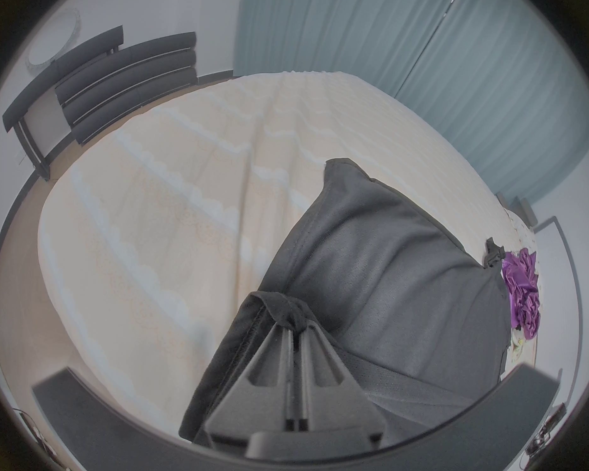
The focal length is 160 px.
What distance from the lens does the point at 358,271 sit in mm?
131

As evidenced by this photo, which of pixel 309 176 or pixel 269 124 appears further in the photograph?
pixel 269 124

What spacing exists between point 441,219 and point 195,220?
0.351 metres

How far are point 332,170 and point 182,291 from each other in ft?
0.607

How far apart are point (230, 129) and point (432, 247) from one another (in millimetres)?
307

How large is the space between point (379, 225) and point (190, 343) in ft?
0.639

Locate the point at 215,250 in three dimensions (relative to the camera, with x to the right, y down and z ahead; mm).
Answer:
(-60, 12, 117)

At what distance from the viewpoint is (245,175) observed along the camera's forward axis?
0.506ft

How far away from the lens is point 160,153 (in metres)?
0.143

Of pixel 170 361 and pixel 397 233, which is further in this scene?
pixel 397 233

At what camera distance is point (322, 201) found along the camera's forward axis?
0.503ft

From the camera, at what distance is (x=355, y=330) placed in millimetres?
108

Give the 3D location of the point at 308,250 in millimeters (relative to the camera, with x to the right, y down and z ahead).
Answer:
(11, 11, 129)

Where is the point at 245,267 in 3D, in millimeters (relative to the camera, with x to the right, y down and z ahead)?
(-36, 23, 117)

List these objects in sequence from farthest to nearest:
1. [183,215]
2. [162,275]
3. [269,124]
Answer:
[269,124]
[183,215]
[162,275]

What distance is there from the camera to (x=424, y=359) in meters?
0.111

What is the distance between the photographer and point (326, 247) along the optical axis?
5.33 inches

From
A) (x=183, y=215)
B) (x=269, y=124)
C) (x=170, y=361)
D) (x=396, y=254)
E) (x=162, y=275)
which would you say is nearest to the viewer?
(x=170, y=361)

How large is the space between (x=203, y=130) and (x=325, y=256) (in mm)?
215

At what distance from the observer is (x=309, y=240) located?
0.130 meters

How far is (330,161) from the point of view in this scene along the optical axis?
188 mm

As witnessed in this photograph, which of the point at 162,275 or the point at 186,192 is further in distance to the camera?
the point at 186,192

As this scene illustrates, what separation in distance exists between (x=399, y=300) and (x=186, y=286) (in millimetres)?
177
